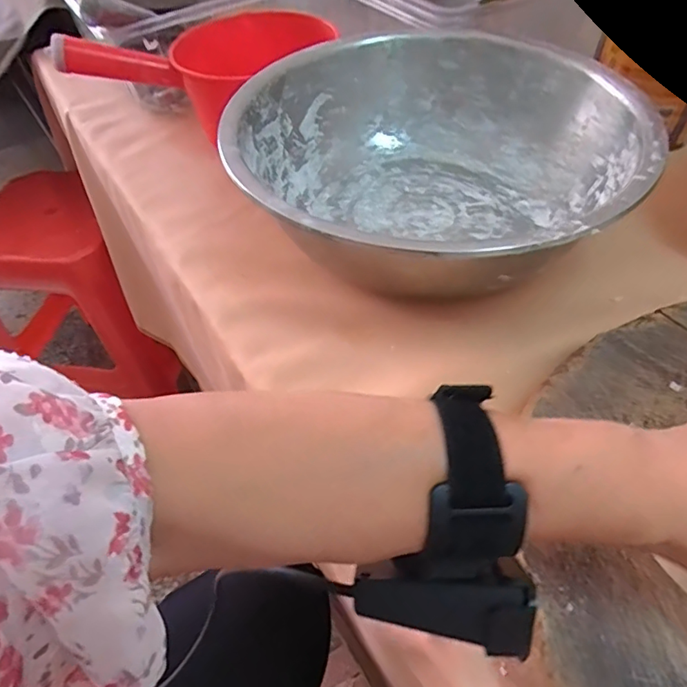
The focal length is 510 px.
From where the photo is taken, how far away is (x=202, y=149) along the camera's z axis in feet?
1.93

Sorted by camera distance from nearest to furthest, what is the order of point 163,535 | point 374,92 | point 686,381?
point 163,535 → point 686,381 → point 374,92

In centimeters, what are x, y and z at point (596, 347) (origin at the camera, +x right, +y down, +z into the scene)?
(16.7, 0.2, 33.9)

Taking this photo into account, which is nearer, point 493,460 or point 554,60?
point 493,460

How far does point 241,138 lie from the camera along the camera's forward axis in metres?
0.42

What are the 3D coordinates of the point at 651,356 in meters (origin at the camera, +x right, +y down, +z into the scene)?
(0.199, 0.008, 0.331)

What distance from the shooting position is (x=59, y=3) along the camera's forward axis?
0.77m

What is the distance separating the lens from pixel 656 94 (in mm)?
523

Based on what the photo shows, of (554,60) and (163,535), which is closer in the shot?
(163,535)

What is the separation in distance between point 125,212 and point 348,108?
27.1 cm

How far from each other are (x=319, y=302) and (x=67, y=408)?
0.28 metres

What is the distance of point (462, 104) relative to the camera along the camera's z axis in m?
0.56

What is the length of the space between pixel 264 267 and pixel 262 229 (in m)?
0.06

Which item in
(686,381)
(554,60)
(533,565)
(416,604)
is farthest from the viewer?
(554,60)

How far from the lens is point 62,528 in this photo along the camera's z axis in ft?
0.43

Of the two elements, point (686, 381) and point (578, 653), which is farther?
point (686, 381)

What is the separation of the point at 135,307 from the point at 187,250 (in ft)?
1.53

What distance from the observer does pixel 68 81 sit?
68.1 cm

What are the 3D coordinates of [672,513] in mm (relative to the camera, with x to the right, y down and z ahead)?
(118, 61, 184)

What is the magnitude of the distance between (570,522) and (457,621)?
0.215 ft

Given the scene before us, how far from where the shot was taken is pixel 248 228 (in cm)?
50.2

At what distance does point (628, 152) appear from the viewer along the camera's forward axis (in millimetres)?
413

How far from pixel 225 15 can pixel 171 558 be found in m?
0.60
